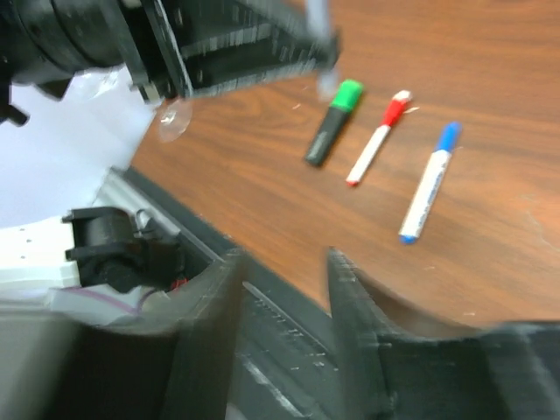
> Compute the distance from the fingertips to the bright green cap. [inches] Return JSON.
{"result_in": 11.8}
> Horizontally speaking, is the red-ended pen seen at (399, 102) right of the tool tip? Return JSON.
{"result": true}
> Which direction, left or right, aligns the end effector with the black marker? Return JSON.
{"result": "right"}
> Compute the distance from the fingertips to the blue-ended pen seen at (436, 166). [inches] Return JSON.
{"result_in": 9.3}
